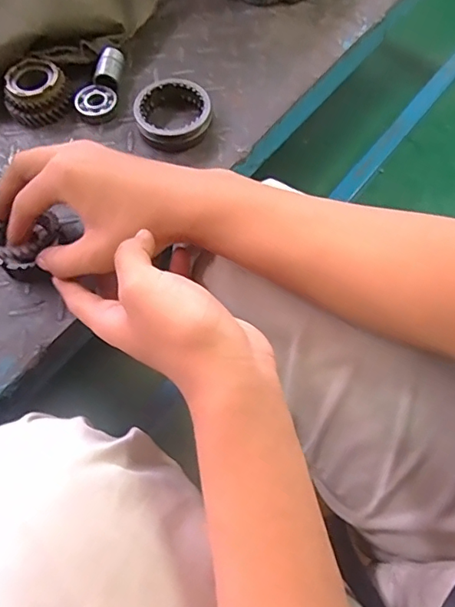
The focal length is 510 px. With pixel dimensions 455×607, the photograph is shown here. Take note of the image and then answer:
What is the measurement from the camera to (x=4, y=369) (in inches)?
14.88

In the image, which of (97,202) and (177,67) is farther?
(177,67)

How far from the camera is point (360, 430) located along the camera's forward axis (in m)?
0.39

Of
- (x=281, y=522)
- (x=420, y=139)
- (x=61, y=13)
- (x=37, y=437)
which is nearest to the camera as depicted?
(x=281, y=522)

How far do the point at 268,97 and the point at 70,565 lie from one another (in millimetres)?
427

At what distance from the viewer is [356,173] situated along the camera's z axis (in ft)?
3.59

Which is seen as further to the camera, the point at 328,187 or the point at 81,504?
the point at 328,187

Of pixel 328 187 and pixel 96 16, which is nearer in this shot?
pixel 96 16

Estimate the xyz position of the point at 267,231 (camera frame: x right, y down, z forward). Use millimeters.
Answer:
(26, -47, 330)

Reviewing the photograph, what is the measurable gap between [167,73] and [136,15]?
72 millimetres

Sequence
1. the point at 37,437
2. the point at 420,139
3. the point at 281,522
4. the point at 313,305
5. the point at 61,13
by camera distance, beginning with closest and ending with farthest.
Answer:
the point at 281,522 < the point at 37,437 < the point at 313,305 < the point at 61,13 < the point at 420,139

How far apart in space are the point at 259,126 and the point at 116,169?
196 mm

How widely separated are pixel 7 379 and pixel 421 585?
339 millimetres

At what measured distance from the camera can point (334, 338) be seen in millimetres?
358

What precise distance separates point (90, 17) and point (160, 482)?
0.43 meters

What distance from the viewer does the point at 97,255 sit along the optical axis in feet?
1.13

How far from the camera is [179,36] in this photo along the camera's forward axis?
0.54 metres

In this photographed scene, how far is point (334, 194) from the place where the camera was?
3.573 ft

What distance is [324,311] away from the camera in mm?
350

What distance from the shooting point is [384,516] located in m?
0.41

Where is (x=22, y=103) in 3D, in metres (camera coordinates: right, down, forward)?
(-0.192, -0.187, 0.475)

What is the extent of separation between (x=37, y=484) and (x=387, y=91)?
1.51 metres

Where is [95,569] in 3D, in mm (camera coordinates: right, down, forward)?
(-71, 143, 277)
